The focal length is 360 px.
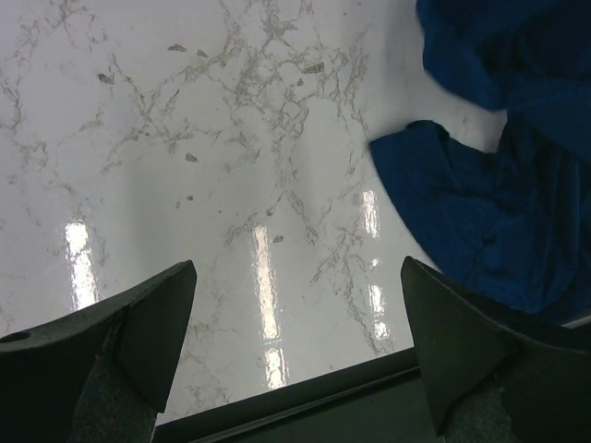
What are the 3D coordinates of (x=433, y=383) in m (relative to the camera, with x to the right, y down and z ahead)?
(0.042, 0.051, 0.114)

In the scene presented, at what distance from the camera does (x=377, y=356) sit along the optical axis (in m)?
0.380

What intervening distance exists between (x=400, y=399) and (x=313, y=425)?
0.104m

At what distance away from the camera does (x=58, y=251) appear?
26.5 centimetres

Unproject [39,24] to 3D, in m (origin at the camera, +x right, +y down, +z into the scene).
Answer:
(-0.190, -0.144, 0.260)

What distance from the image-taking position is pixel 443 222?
0.413 metres

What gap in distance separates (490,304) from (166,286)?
0.097 meters

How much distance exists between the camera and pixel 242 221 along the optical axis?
32.1 centimetres

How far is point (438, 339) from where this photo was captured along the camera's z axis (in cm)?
11.0

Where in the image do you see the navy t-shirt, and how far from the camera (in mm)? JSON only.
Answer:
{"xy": [498, 211], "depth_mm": 442}

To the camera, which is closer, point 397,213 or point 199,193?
point 199,193

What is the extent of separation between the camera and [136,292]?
0.107m

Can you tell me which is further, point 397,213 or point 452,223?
point 452,223

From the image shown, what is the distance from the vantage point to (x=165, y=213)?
295 mm

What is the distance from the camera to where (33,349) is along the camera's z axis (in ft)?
0.200

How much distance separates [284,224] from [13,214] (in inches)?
8.15

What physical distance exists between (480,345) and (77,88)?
12.18 inches

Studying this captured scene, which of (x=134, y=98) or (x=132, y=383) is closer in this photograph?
(x=132, y=383)
